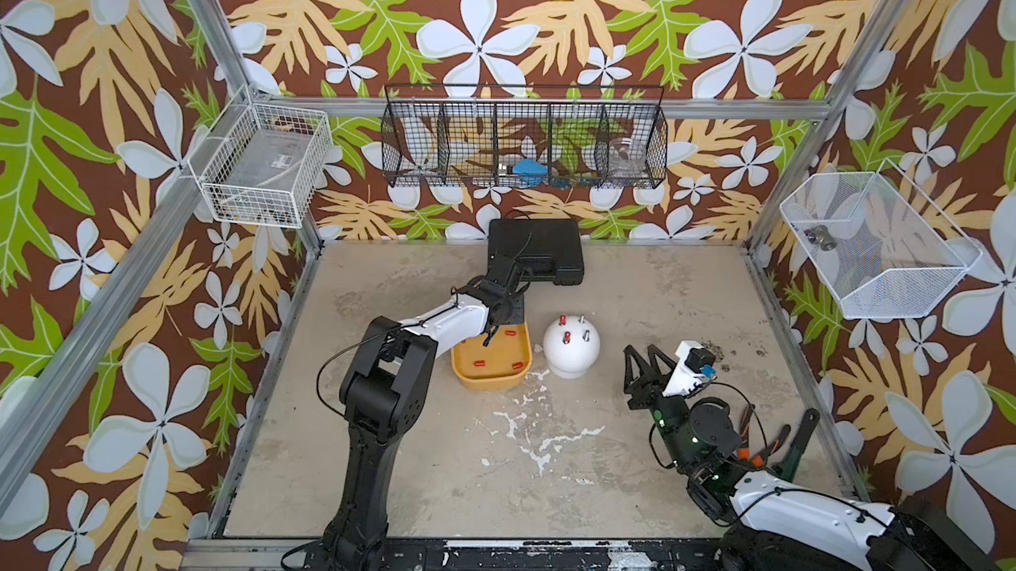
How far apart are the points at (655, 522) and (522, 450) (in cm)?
26.2
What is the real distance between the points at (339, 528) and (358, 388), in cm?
22.9
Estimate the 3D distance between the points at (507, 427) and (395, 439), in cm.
35.4
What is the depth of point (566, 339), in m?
0.90
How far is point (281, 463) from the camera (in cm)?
87.4
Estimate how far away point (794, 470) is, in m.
0.85
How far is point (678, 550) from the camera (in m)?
0.77
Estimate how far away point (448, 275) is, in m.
1.16
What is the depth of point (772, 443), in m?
0.88
